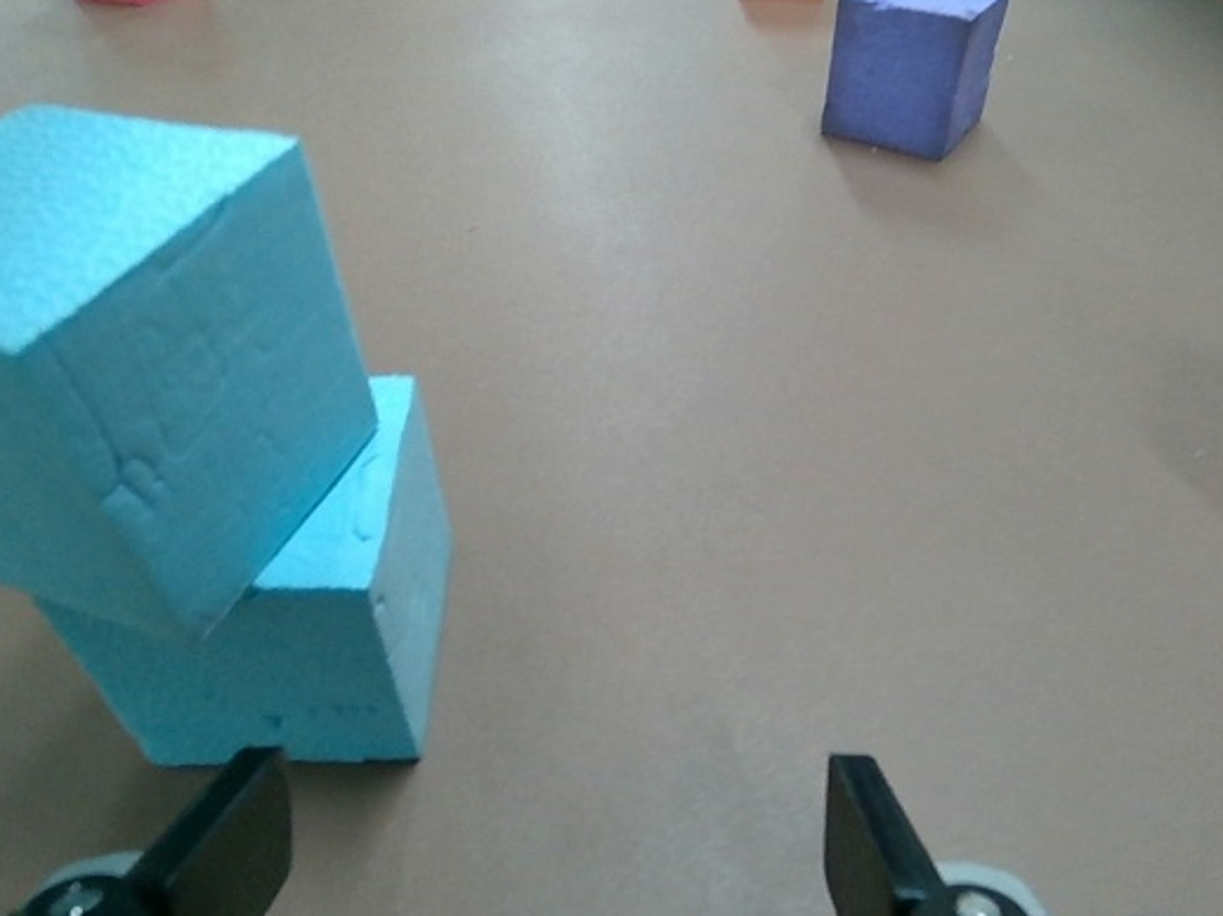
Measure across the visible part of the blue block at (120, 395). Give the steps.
Physical span ≈ 8.3 cm
Edge pixels: (120, 119), (120, 619)
Apparent span = 619 - 119 = 500 px
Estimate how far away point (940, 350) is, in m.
0.31
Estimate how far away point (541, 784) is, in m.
0.20
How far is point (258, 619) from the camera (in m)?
0.17
